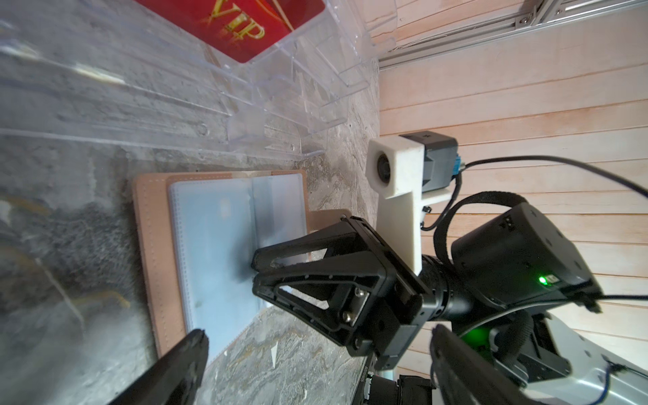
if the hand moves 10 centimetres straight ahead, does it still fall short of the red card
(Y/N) N
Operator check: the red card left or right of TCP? Should be left.
